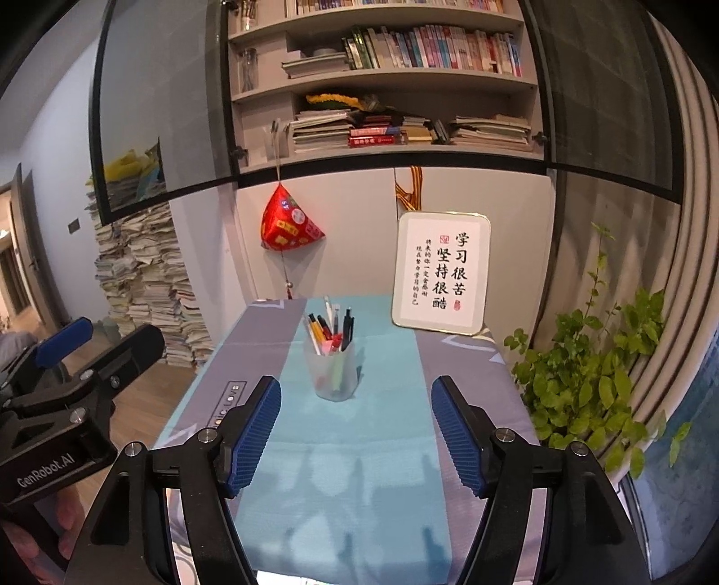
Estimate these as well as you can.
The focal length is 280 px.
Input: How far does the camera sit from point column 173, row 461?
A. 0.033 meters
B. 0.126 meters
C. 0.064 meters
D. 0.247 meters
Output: C
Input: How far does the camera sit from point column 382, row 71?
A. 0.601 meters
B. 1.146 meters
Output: A
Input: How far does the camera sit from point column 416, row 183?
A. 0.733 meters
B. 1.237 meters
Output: A
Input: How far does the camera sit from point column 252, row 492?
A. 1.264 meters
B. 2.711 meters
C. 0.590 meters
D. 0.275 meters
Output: D
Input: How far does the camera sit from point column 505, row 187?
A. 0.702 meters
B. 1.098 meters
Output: A
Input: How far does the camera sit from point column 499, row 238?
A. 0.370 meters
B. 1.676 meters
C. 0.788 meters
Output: C
